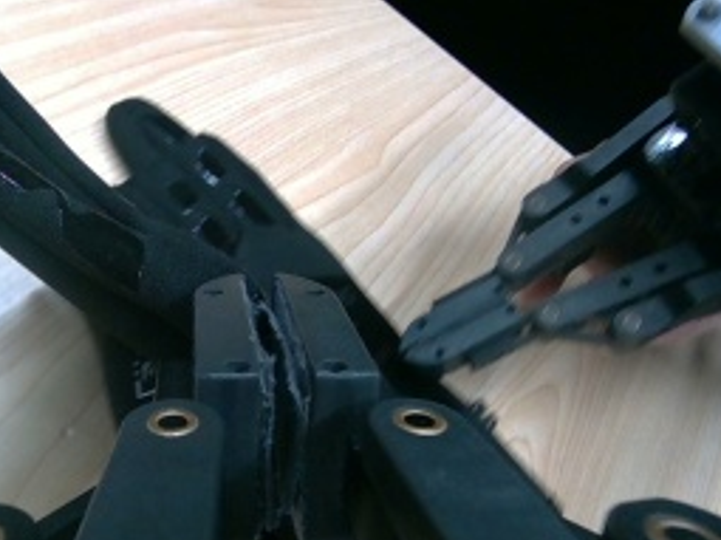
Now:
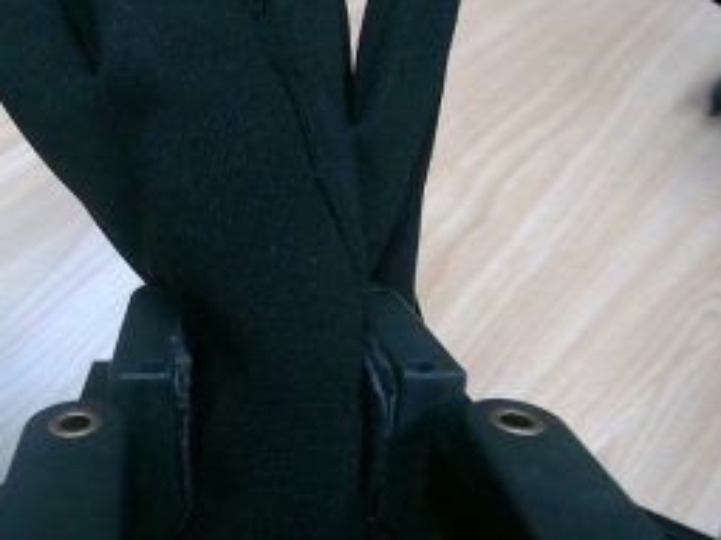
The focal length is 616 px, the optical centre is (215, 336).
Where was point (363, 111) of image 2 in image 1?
moved
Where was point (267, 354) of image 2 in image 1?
moved
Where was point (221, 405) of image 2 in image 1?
moved
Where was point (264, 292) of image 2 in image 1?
moved
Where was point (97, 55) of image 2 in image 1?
moved
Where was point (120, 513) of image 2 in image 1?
on the gripper
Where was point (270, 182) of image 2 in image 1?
moved
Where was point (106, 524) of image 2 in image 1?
on the gripper
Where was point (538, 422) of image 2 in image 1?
on the gripper
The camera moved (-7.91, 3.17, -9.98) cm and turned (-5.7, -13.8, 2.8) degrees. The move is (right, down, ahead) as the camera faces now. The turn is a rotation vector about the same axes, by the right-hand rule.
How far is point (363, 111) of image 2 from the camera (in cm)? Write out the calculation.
In image 1: it moved, so can't triangulate
Depth by eye ≈ 9.5 cm
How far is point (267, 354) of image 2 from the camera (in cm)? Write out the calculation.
In image 1: it moved, so can't triangulate
Depth by eye ≈ 8.8 cm
